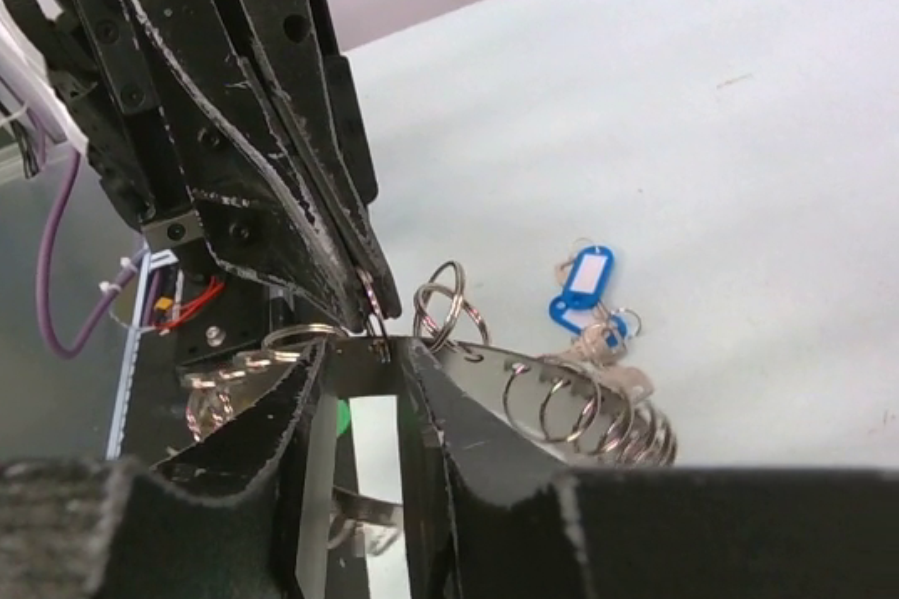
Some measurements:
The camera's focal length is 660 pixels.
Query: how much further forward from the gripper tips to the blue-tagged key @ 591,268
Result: 17.4 centimetres forward.
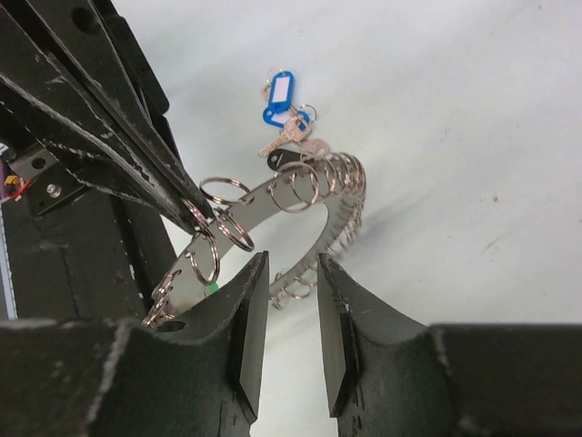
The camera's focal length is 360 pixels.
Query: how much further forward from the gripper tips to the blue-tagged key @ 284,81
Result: 24.6 centimetres forward.
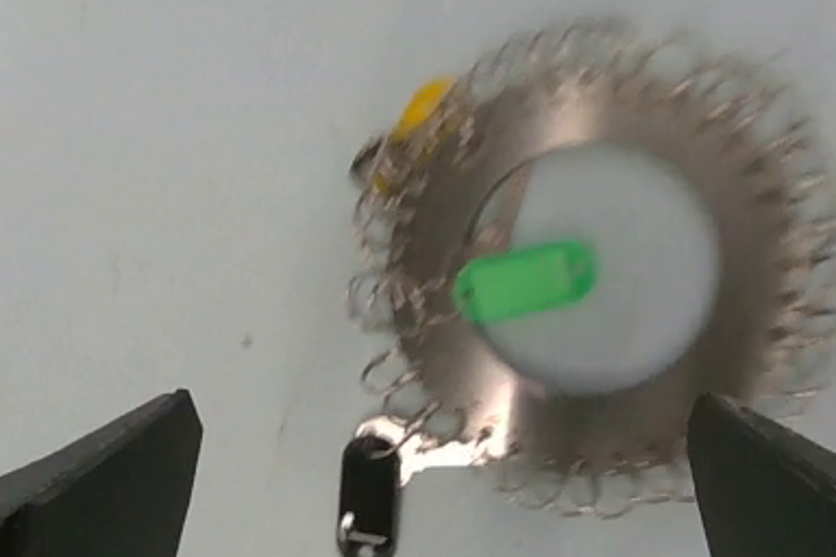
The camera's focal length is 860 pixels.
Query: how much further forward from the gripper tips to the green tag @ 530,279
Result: 12.6 centimetres forward.
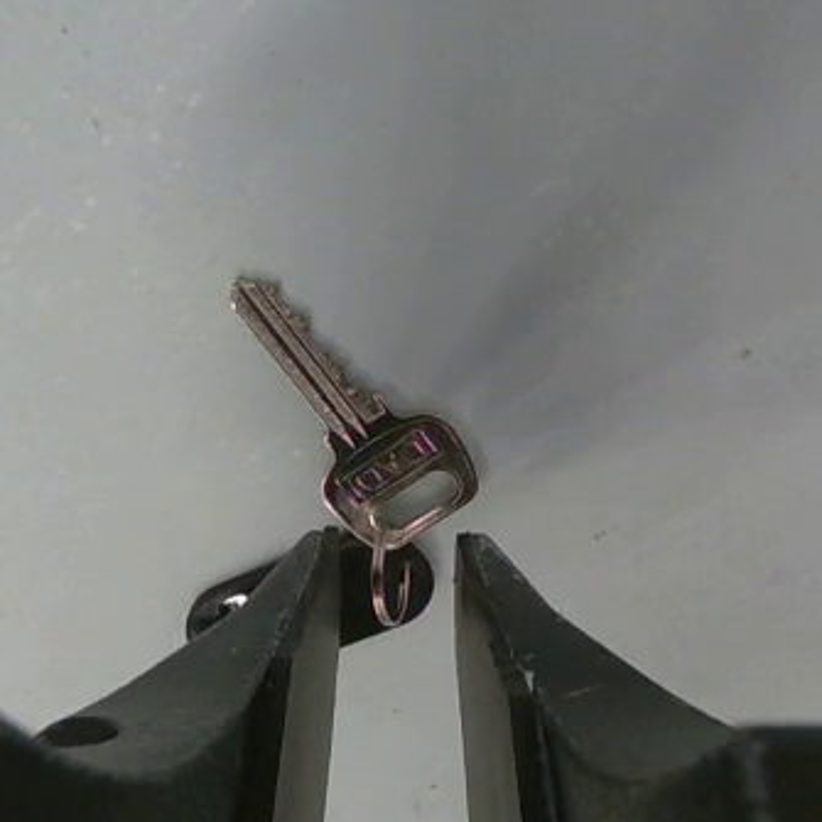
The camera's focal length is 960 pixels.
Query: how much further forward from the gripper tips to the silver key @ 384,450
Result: 1.6 centimetres forward.
